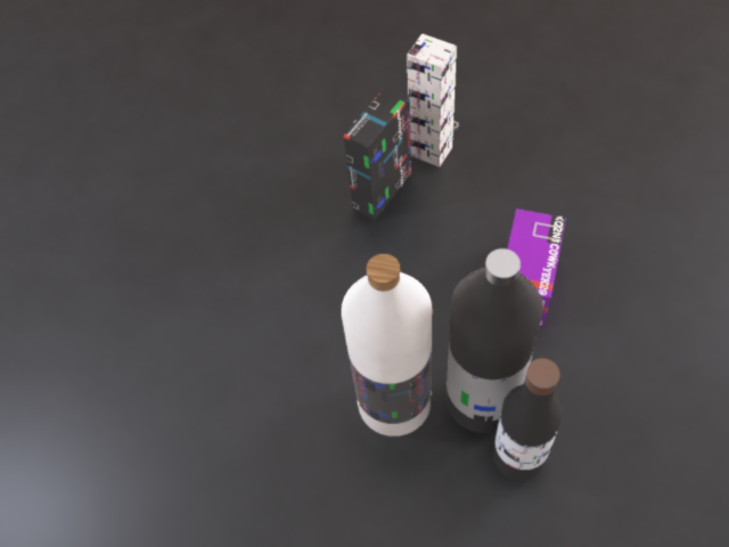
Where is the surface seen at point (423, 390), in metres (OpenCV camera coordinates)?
(0.064, 0.127, 0.914)

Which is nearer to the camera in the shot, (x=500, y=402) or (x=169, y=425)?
(x=500, y=402)

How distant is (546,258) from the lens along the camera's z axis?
1.02 metres

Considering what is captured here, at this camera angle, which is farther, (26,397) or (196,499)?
(26,397)

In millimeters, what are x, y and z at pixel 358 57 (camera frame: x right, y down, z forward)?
(-10, -338, 1312)

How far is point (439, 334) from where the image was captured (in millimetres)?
1056

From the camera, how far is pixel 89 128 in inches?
50.06

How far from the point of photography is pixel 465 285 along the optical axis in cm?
79.8

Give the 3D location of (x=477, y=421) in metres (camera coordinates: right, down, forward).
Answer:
(0.130, 0.168, 0.956)

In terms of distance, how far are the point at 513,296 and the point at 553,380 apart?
0.09m

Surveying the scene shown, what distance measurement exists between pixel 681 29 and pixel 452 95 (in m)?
0.45

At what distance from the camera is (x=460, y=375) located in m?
0.88

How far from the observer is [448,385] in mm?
955

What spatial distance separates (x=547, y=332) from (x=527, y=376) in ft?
0.95

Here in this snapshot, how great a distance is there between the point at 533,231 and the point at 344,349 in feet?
0.91

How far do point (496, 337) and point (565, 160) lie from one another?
19.14 inches

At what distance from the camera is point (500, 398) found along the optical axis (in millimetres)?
898

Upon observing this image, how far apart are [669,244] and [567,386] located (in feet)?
0.83

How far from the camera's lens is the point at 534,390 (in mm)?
775

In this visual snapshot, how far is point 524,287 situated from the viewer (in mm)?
772
